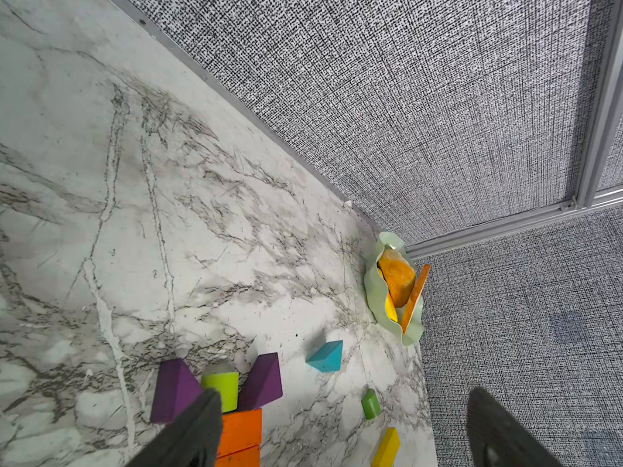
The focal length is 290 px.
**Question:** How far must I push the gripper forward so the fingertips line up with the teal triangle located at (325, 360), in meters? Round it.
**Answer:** 0.21 meters.

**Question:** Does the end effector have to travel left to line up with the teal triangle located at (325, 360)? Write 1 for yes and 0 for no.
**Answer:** 1

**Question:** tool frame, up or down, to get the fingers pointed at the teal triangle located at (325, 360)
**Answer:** Down.

